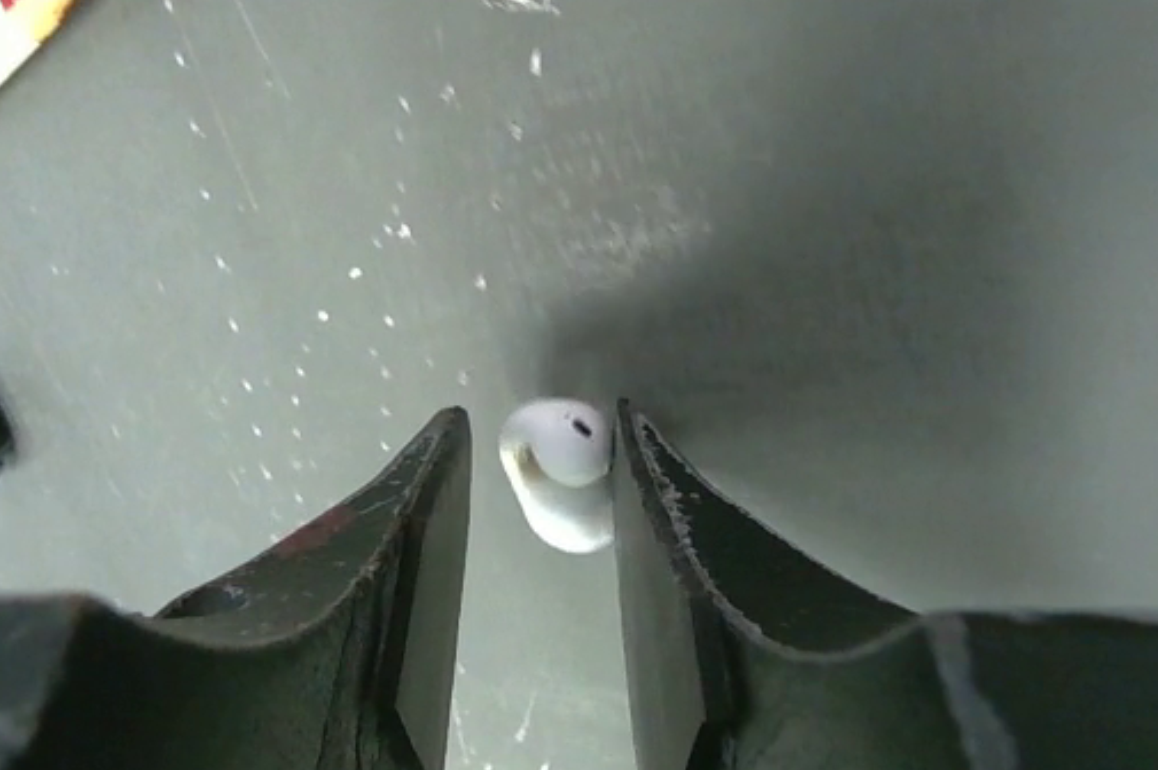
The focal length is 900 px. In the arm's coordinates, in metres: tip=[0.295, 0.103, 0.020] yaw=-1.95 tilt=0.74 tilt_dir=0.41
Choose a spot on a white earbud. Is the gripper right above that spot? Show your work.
White earbud: at (553, 438)
Going straight down, the gripper lands at: (549, 420)
Error right in the picture ≈ 0.001 m
Error up in the picture ≈ -0.003 m
Picture right, in the arm's axes = (cos(yaw), sin(yaw)) = (cos(-1.95), sin(-1.95)) = (-0.370, -0.929)
Picture up, in the arm's axes = (-sin(yaw), cos(yaw)) = (0.929, -0.370)
Move = error right · picture right + error up · picture up = 0.001 · (-0.370, -0.929) + (-0.003) · (0.929, -0.370) = (-0.003, 0.000) m
Goal = tip + move = (0.295, 0.103) + (-0.003, 0.000) = (0.292, 0.103) m
Distance to move = √((-0.003)² + 0.000²) = 0.003 m
Lined up (within 0.02 m)? 0.003 < 0.02, so yes
